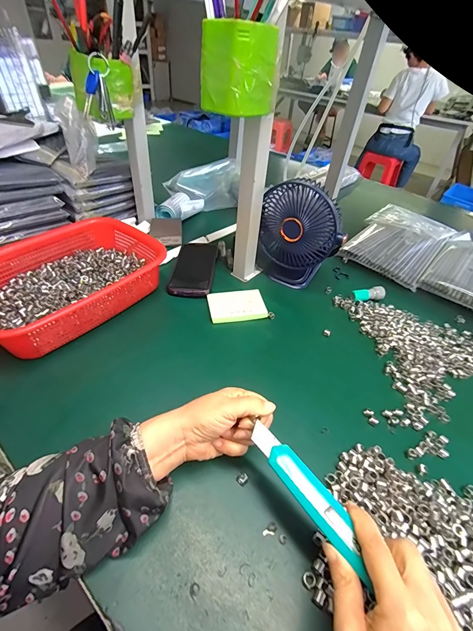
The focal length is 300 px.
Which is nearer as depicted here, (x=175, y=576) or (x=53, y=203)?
(x=175, y=576)

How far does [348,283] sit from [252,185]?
0.286 metres

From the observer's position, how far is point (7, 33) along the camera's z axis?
1.249 m

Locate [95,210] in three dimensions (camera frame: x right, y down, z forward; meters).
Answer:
(-0.301, -0.223, 0.647)

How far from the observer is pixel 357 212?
1.144 m

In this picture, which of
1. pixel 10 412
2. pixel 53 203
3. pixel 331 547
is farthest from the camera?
pixel 53 203

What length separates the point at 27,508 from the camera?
24.2cm

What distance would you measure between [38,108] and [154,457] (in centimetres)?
178.3

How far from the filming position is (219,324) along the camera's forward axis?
19.70 inches

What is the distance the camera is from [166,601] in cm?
25.3

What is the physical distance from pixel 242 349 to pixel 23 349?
0.977ft

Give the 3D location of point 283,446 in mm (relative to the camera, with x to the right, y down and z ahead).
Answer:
(43, 121, 279)

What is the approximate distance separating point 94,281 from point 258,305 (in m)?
0.287

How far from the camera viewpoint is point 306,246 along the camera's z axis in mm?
543

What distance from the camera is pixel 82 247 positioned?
1.901 feet

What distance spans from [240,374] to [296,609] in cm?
25.3

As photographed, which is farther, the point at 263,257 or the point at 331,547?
the point at 263,257

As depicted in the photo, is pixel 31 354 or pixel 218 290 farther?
pixel 218 290

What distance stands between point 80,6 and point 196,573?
2.399ft

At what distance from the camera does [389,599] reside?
0.624 feet

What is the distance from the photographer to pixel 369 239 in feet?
2.422

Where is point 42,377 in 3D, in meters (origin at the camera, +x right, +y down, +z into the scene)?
(-0.255, 0.081, 0.399)

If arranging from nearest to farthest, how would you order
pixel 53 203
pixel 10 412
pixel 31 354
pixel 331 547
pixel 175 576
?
pixel 331 547 < pixel 175 576 < pixel 10 412 < pixel 31 354 < pixel 53 203
